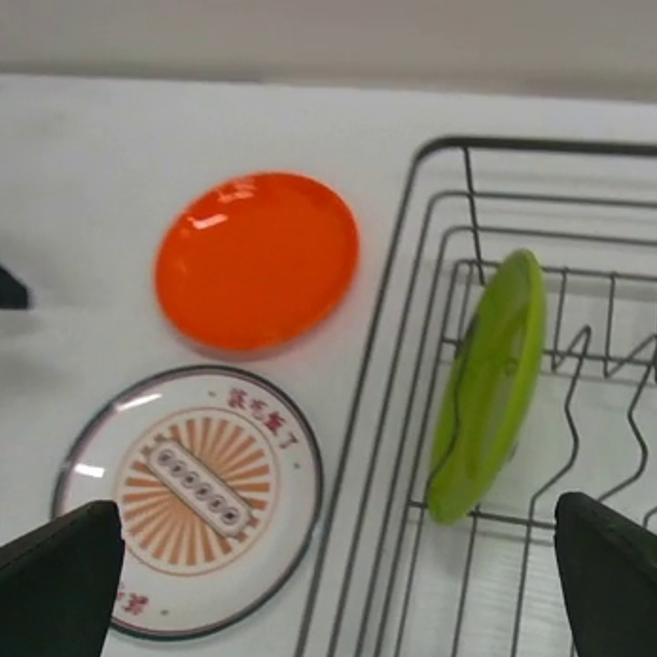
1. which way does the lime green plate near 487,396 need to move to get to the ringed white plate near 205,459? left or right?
left
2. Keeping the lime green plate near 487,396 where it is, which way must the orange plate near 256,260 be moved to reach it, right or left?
right
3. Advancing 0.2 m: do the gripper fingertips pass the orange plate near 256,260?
no
